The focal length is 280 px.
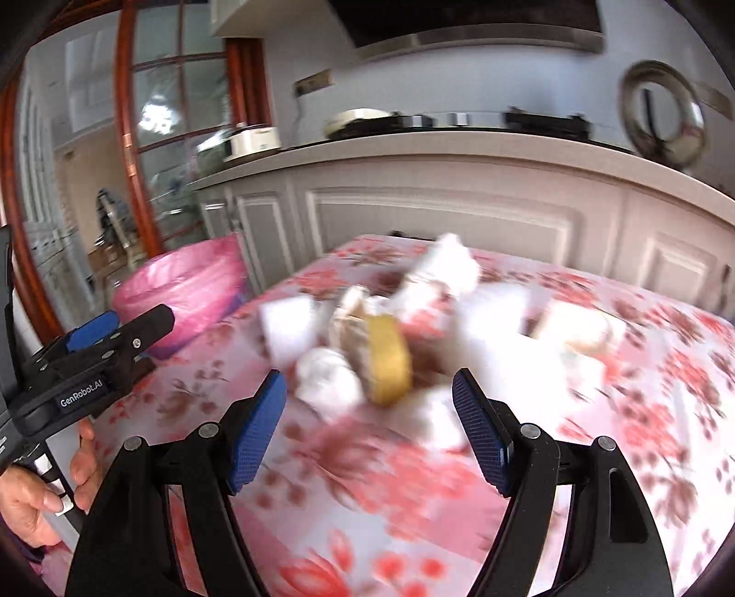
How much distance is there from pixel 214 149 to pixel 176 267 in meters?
1.22

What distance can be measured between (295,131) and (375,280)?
4.344ft

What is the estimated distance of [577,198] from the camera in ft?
1.09

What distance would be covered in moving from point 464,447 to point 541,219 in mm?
386

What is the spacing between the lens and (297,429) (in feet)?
0.69

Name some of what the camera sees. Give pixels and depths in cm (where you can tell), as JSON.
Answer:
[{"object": "curved yellow peel", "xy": [391, 363], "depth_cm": 19.5}, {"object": "tabletop", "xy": [620, 368]}]

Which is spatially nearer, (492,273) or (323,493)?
(323,493)

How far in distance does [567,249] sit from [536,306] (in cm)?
17.5

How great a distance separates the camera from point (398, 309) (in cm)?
30.6

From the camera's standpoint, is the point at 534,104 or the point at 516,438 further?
the point at 534,104

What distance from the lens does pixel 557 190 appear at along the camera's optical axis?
13.60 inches

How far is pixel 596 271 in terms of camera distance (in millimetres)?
364

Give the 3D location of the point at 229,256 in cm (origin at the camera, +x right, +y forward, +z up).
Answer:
(-20.6, 37.6, 6.9)

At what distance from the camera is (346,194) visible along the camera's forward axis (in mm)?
613

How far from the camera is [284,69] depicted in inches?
43.15

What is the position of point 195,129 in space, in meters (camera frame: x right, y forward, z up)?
(-0.952, 1.105, 0.948)

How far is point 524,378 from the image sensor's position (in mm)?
143

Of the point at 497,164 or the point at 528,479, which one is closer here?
the point at 528,479
